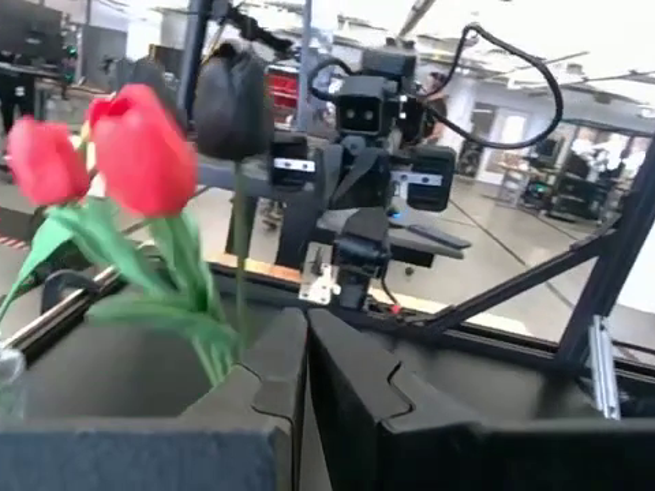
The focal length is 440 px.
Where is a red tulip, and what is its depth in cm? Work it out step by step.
Pixel: (49, 171)
Endpoints: (24, 117), (63, 202)
Span in pixels = sqrt((63 - 24)^2 + (202 - 117)^2) = 94 px
Physical span ≈ 4.3 cm
Depth = focal length * physical span / span in pixels = 440 * 4.3 / 94 = 20.1 cm
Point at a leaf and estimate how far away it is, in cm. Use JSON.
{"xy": [52, 236], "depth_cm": 26.8}
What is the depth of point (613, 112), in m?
4.82
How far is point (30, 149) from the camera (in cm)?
21.0
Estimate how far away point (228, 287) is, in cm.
74.2
